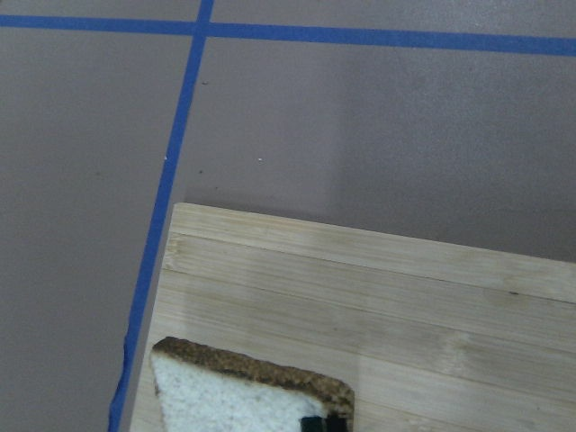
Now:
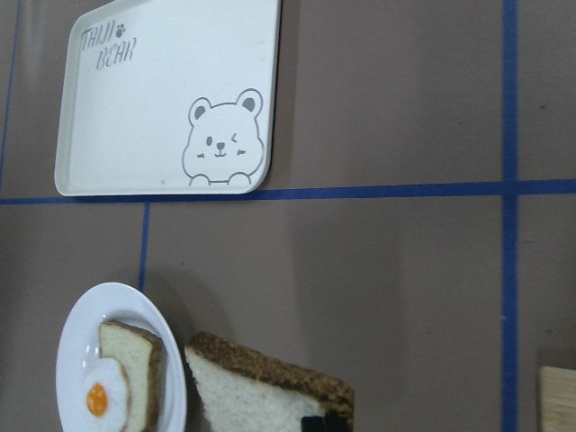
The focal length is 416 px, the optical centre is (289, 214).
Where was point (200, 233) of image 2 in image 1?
out of view
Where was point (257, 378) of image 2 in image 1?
moved
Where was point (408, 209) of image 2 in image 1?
[107, 43]
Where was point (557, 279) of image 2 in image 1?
[219, 121]
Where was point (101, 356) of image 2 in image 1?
out of view
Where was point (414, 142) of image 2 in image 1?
out of view
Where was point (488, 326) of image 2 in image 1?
[151, 166]
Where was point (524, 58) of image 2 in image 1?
out of view
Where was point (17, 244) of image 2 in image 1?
out of view
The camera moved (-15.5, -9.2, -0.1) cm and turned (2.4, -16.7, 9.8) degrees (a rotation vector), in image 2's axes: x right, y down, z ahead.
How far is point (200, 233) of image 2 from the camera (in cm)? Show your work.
Same point in image 1: out of view, so can't triangulate
Depth ≈ 46.1 cm
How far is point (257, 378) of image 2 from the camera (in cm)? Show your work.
Same point in image 1: it moved, so can't triangulate
Depth ≈ 15.6 cm
